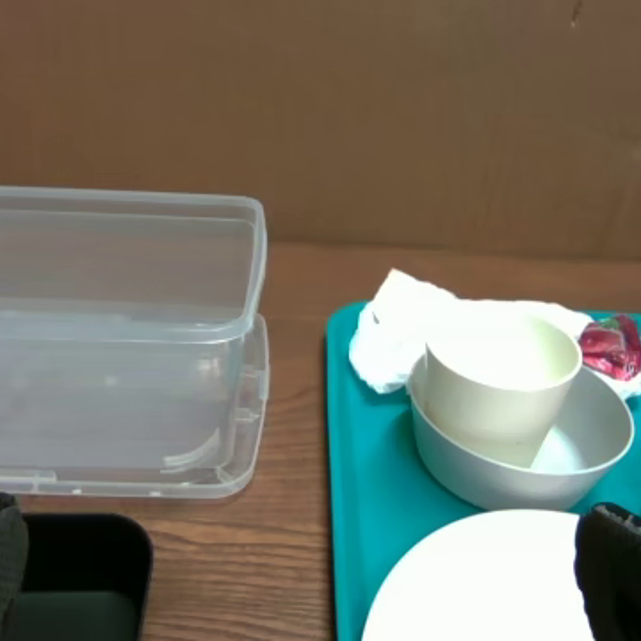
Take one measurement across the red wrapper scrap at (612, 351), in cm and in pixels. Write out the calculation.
Actual span ≈ 4.2 cm
Edges: (603, 321), (621, 379)
Span in pixels = sqrt((621 - 603)^2 + (379 - 321)^2) = 61 px
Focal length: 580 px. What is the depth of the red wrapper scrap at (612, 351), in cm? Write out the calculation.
Distance = focal length * actual span / span in pixels = 580 * 4.2 / 61 = 39.9 cm
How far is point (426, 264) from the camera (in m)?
0.586
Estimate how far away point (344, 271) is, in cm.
56.4
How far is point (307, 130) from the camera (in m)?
0.562
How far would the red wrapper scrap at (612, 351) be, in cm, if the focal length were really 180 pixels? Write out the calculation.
Distance = focal length * actual span / span in pixels = 180 * 4.2 / 61 = 12.4 cm
